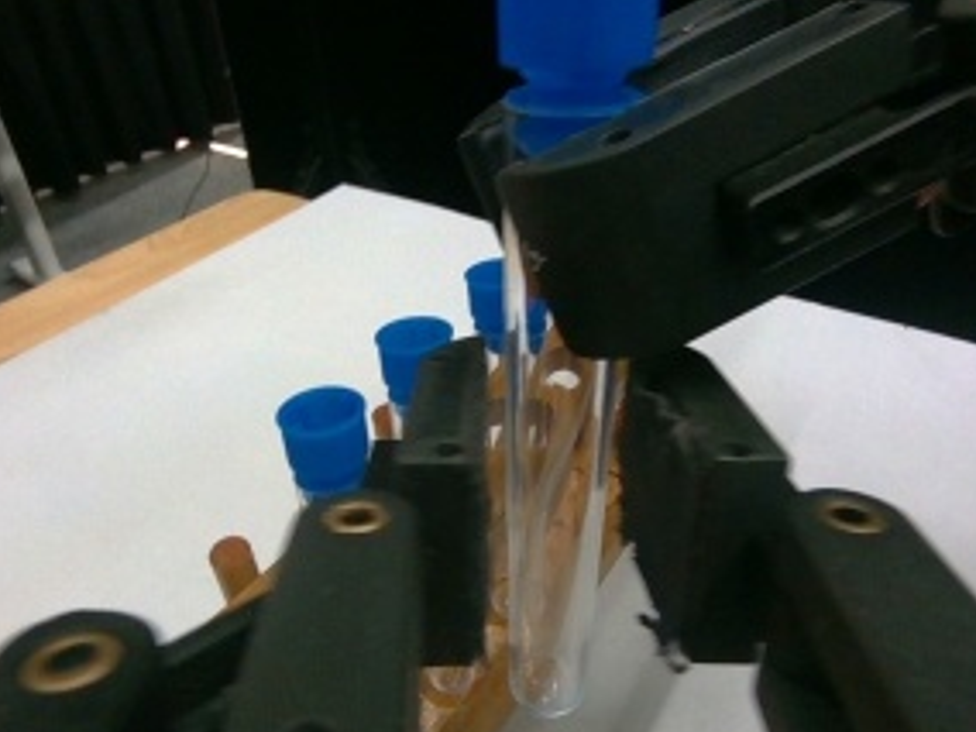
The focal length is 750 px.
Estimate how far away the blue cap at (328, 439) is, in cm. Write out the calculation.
Actual span ~ 1.4 cm
Edges: (286, 444), (364, 436)
Span in pixels = sqrt((364 - 286)**2 + (444 - 436)**2) = 78 px
Depth = focal length * actual span / span in pixels = 750 * 1.4 / 78 = 13.5 cm
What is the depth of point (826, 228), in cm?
7.2
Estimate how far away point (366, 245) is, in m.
0.469
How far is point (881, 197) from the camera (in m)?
0.076
